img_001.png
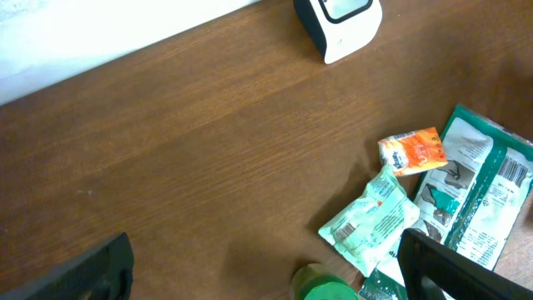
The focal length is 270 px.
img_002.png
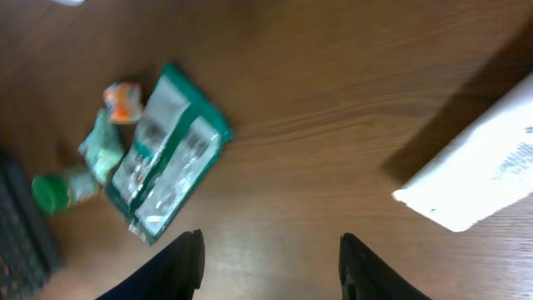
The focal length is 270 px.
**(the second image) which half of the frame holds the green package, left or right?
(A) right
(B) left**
B

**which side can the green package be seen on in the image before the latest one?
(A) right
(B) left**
A

